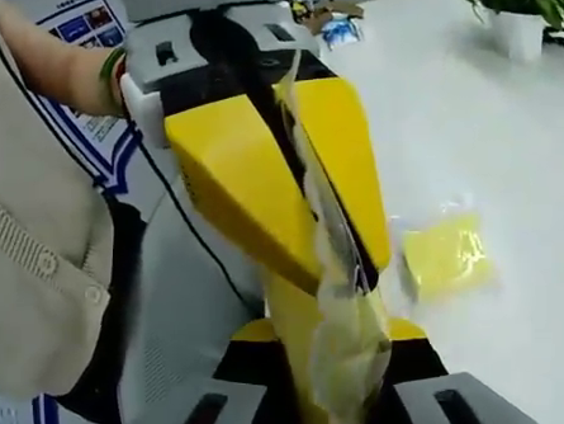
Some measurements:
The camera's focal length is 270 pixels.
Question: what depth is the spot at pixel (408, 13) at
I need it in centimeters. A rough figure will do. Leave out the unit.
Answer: 83

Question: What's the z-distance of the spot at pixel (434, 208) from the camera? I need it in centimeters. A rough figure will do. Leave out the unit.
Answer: 31

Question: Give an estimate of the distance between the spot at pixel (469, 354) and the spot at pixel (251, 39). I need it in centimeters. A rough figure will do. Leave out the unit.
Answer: 31

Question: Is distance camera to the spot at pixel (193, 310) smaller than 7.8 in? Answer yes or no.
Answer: No.

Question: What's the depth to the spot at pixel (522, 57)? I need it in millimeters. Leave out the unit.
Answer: 355

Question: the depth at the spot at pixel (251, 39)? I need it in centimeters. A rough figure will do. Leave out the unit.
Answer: 8

